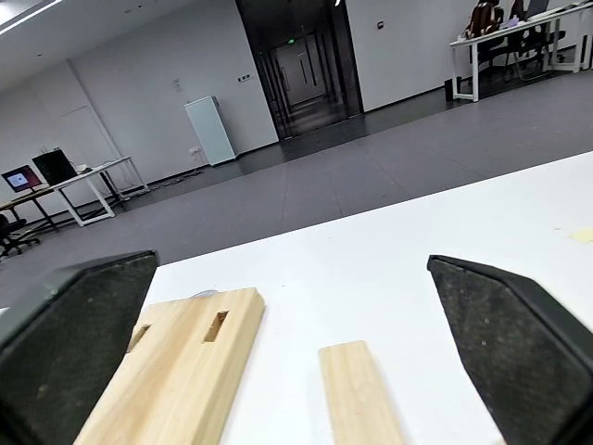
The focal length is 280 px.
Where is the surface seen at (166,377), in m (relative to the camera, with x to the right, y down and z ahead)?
(-0.106, 0.113, 0.232)

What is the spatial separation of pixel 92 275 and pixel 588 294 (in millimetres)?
291

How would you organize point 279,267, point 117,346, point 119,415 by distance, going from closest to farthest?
1. point 117,346
2. point 119,415
3. point 279,267

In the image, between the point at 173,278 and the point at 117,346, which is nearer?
the point at 117,346

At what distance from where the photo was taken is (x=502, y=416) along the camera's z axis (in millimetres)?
64

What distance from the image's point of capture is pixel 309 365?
22.0cm

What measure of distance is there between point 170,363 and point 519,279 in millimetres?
259

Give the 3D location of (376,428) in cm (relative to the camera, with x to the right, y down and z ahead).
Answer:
(4.4, 10.2, 15.3)

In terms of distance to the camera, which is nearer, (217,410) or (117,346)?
(117,346)

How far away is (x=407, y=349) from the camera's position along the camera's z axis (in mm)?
206

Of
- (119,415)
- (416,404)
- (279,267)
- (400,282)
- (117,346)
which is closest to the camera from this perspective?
(117,346)

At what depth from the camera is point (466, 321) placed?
0.253 feet

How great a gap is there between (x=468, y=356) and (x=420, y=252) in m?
0.243

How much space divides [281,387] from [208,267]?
252 mm

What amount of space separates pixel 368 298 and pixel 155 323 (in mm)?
226

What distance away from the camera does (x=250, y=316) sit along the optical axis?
0.275 metres

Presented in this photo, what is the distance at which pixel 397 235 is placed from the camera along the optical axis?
345 millimetres

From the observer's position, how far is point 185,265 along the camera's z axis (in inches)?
17.90

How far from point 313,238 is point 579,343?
355mm

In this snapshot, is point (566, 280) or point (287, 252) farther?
point (287, 252)

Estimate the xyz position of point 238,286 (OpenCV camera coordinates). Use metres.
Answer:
(-0.071, 0.058, 0.353)

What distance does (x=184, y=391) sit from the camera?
0.698ft

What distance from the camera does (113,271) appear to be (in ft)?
0.240
